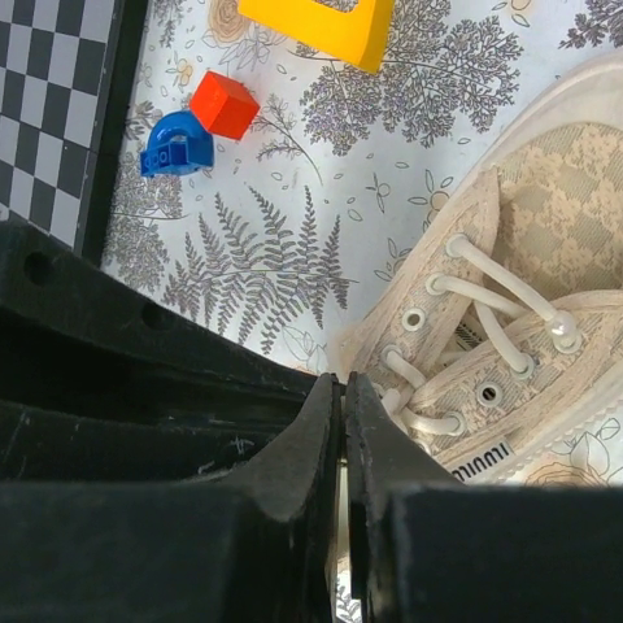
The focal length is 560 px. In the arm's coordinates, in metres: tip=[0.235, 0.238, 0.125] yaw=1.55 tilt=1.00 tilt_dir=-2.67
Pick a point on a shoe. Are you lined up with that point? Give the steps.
Shoe: pixel (570, 273)
Going straight down, the gripper lands at: (446, 364)
Error right in the image ≈ 0.033 m
Error up in the image ≈ 0.032 m
Image right, in the arm's axes = (cos(yaw), sin(yaw)) = (cos(1.55), sin(1.55)) = (0.021, 1.000)
Image up, in the arm's axes = (-sin(yaw), cos(yaw)) = (-1.000, 0.021)
Move = error right · image right + error up · image up = 0.033 · (0.021, 1.000) + 0.032 · (-1.000, 0.021) = (-0.031, 0.034) m
Target = tip + move = (0.235, 0.238) + (-0.031, 0.034) = (0.204, 0.272) m
Distance to move = √((-0.031)² + 0.034²) = 0.046 m
Lined up (within 0.02 m)? 0.046 ≥ 0.02, so no
